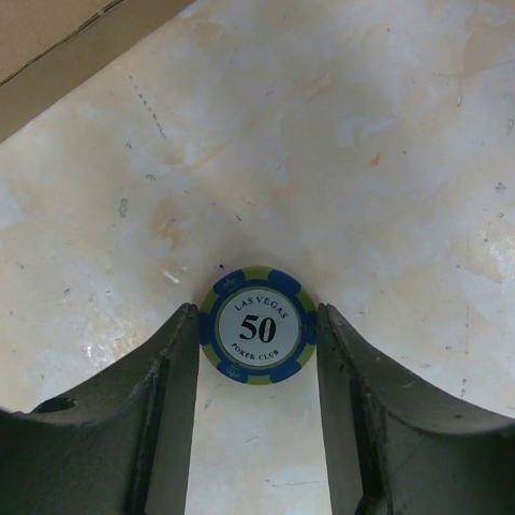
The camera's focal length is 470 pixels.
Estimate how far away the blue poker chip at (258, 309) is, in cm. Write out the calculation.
Real size ≈ 3.9 cm
Edge pixels: (258, 266), (258, 383)
Size in the image = 383 - 266 = 117 px
Depth = focal length * real size / size in the image = 470 * 3.9 / 117 = 15.7 cm
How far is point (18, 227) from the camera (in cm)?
15.2
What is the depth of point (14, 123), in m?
0.144
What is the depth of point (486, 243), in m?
0.146
